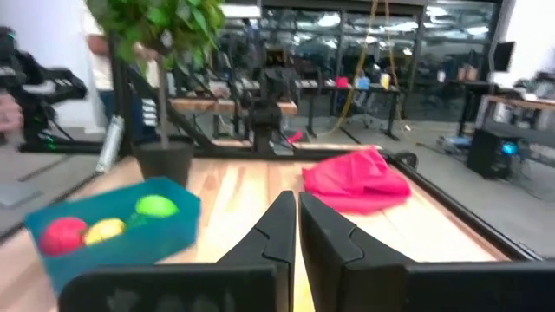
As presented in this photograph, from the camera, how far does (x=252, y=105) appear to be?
721mm

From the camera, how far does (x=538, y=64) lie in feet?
10.939

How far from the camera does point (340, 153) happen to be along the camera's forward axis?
81.3 cm

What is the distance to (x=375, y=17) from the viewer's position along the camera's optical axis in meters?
4.321

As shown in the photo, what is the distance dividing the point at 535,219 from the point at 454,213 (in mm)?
2371

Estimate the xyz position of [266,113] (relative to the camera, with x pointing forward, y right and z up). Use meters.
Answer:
(0.740, -0.022, 0.106)

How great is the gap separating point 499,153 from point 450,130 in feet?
6.444

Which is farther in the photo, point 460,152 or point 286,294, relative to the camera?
point 460,152

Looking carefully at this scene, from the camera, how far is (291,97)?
604 millimetres

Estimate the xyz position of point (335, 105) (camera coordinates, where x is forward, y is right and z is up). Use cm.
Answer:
(470.1, 99.7, 82.1)

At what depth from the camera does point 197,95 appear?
1892 millimetres

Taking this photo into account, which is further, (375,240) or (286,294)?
(375,240)

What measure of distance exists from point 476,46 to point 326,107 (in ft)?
8.285

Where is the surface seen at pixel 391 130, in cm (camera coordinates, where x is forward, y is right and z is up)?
(473.8, 195.3, 40.8)

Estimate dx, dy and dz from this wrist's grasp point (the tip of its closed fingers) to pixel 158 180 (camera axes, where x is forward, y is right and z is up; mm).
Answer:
(338, -195, -22)

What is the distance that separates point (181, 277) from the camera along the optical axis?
35mm

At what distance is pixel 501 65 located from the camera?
3.286 metres

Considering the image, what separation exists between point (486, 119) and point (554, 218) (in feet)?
5.504

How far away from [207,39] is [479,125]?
3.875 metres

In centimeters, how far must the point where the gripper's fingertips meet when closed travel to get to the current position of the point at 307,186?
46.7

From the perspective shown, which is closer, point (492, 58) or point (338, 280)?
point (338, 280)

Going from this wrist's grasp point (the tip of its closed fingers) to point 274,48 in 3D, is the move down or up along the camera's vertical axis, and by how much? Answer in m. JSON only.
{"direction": "up", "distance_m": 0.242}

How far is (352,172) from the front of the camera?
63.8 cm

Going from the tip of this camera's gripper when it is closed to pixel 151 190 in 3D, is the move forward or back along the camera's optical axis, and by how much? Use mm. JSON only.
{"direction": "forward", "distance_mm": 335}

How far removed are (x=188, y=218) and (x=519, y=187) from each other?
11.342ft

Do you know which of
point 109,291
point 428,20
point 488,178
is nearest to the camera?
point 109,291

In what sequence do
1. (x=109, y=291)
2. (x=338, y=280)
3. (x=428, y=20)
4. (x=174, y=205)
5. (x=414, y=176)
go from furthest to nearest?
1. (x=428, y=20)
2. (x=414, y=176)
3. (x=174, y=205)
4. (x=338, y=280)
5. (x=109, y=291)
